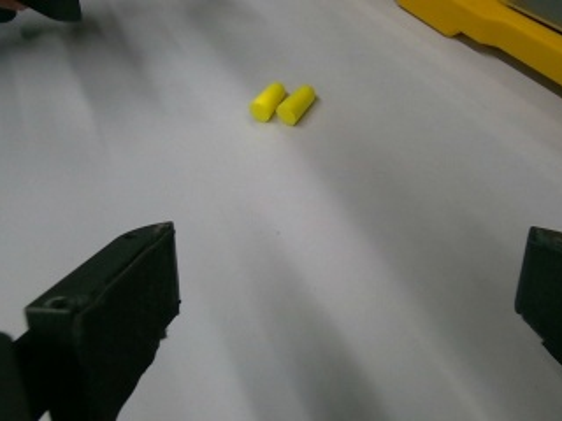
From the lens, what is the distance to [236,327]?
0.15 metres

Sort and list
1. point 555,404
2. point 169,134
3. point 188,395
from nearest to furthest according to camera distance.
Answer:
point 555,404
point 188,395
point 169,134

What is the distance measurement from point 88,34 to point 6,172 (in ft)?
0.45

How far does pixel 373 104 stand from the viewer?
0.21 metres

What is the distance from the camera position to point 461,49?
0.22m

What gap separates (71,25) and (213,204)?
0.23 metres

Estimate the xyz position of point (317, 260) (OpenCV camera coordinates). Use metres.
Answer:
(0.015, 0.021, 0.161)

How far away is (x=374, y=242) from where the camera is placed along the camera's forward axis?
6.30 inches

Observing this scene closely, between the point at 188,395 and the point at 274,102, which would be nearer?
the point at 188,395

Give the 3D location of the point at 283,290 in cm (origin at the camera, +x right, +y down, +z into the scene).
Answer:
(0.1, 3.3, 15.6)

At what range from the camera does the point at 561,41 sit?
0.17 metres

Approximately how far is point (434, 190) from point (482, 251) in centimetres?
3.5

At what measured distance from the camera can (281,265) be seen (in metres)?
0.16

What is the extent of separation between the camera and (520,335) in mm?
129

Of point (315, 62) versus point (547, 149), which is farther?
point (315, 62)

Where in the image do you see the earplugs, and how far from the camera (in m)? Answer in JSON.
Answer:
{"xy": [283, 104], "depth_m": 0.203}

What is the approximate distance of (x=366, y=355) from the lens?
0.446ft
